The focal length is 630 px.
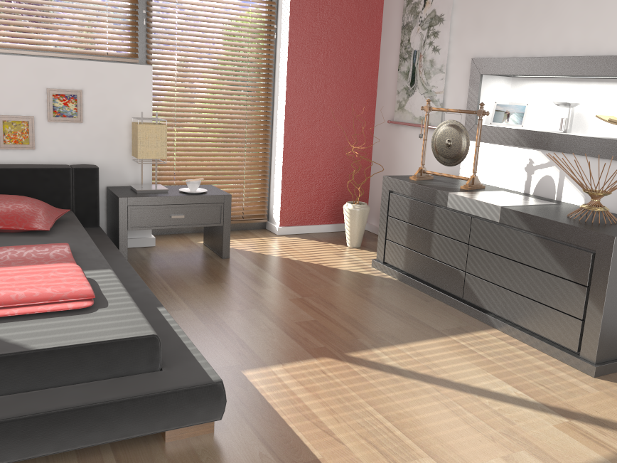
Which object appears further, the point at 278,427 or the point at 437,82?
the point at 437,82

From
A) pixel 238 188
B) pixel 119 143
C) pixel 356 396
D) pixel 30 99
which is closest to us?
pixel 356 396

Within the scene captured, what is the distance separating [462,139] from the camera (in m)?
3.66

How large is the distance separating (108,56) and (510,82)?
267 cm

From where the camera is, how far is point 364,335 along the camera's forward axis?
296 centimetres

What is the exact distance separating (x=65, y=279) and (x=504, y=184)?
2588mm

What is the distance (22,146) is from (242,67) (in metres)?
1.67

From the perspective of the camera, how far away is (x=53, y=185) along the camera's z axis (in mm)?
3796

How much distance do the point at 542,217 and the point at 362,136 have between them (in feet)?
7.76

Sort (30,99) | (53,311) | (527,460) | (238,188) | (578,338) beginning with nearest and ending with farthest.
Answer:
(527,460), (53,311), (578,338), (30,99), (238,188)

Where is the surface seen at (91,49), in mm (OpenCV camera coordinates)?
(-1441, -1209, 4208)

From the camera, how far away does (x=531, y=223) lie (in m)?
2.92

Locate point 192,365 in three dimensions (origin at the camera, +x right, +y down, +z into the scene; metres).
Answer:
(-0.39, 0.45, 2.13)

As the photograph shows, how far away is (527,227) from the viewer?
9.64 ft

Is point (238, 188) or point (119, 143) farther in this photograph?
point (238, 188)

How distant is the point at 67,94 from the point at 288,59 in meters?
1.57

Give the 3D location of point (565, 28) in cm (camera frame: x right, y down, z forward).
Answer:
(139, -109, 335)

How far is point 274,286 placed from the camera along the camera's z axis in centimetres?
361

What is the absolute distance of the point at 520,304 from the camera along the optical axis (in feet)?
9.86

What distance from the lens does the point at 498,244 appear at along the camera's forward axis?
311 centimetres

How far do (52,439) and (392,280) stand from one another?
94.6 inches

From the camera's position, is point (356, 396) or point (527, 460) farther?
point (356, 396)

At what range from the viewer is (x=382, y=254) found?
4043 millimetres
